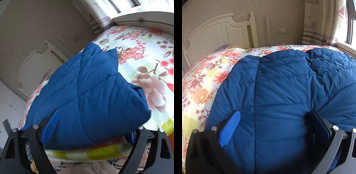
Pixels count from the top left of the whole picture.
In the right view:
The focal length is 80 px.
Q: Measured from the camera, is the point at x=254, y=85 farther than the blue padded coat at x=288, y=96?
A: Yes.
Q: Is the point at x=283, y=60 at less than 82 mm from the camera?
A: No.
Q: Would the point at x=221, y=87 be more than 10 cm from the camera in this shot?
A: Yes.
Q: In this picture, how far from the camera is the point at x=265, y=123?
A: Roughly 10.3 cm.
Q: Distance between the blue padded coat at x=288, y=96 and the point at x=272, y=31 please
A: Roughly 116.4 cm.
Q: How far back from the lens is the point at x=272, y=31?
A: Roughly 97.9 cm.
